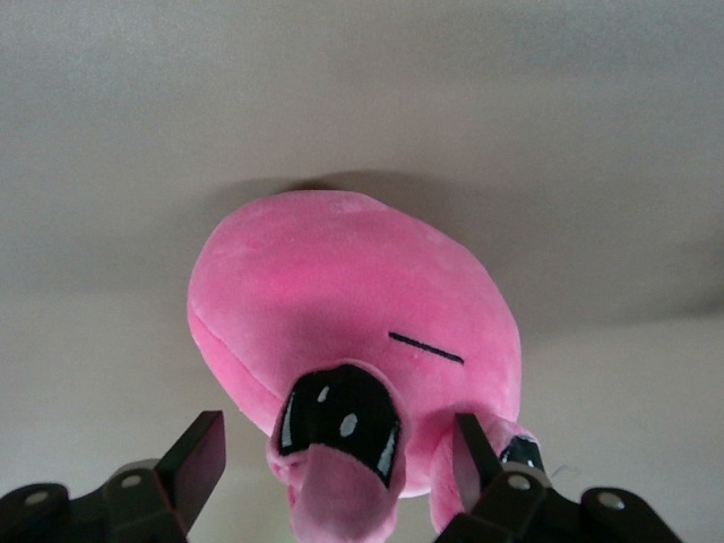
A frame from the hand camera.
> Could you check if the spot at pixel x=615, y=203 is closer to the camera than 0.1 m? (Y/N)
N
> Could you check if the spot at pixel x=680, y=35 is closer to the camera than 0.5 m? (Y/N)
Y
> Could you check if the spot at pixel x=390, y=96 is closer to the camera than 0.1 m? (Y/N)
N
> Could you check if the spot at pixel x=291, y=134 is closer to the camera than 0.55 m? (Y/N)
Y
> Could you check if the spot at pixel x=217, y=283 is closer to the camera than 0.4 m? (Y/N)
Y
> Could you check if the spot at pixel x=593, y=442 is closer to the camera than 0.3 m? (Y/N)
N
